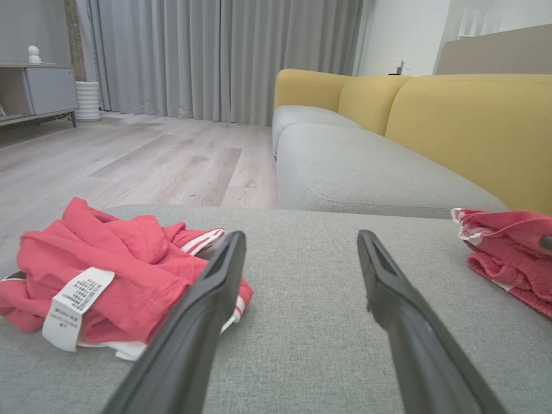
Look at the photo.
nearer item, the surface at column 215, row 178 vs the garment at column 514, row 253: garment at column 514, row 253
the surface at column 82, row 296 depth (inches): 7.7
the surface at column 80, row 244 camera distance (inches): 9.3
